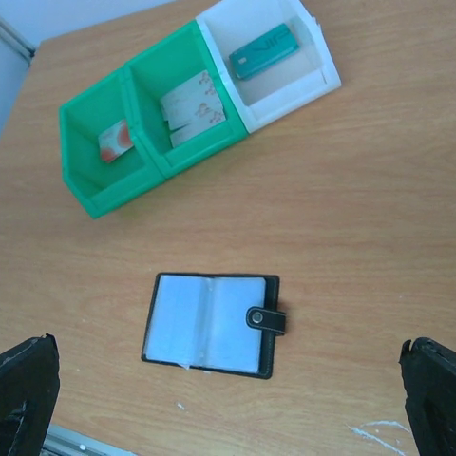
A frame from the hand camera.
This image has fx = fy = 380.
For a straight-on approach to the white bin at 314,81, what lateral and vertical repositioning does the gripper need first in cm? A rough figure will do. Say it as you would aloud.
Right ten centimetres, up four centimetres
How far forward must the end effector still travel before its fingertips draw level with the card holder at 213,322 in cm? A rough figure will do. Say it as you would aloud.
Twenty-five centimetres
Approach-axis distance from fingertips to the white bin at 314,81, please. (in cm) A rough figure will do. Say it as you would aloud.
Thirty-eight centimetres
